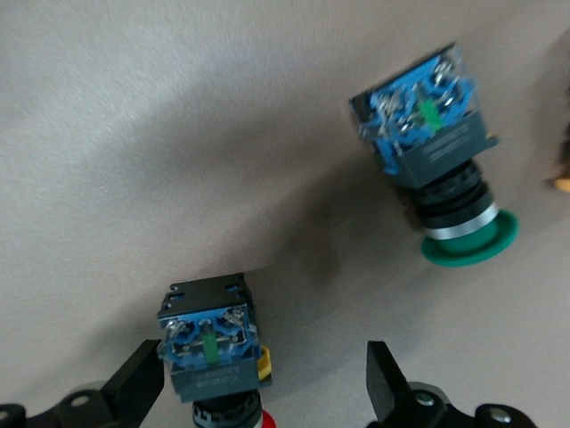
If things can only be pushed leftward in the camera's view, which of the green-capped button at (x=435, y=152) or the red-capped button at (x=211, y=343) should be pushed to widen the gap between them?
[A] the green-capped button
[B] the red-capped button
B
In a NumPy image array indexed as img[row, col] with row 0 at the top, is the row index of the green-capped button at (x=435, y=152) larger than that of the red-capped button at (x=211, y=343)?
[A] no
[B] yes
A
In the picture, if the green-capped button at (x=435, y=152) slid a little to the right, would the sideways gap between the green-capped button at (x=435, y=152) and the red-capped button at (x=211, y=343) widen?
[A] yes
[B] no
A
